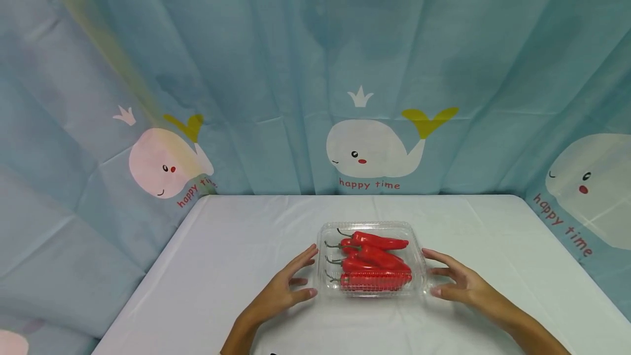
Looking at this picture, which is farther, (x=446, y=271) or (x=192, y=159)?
(x=192, y=159)

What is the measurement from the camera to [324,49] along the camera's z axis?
1.468 ft

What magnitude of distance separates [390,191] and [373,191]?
0.052m

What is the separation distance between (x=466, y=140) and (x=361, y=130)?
0.263 meters

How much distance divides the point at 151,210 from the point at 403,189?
706 mm

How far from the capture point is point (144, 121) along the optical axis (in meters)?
0.576

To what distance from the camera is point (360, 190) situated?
28.26 inches

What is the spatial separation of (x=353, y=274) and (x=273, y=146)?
39.8 centimetres

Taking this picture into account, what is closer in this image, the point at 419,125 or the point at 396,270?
the point at 396,270

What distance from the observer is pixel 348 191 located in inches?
28.94

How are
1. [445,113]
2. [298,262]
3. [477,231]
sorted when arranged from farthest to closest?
[477,231] > [445,113] > [298,262]

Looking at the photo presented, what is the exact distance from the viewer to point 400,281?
1.555ft

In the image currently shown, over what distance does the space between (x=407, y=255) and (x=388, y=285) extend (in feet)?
0.344

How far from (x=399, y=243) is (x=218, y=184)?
0.574m

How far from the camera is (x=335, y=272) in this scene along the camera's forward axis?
53.4 cm

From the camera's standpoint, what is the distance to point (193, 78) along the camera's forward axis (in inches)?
19.02

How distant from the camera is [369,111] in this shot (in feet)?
1.722

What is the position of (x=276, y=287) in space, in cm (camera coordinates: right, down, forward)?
(-8.2, 22.1, 41.5)

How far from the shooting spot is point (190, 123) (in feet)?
1.836

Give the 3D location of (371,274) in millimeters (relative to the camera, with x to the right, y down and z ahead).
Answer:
(99, 215, 458)

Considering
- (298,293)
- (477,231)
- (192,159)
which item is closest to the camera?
(298,293)

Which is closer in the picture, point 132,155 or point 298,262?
point 298,262

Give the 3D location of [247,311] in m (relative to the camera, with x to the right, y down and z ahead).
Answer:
(-0.126, 0.254, 0.389)
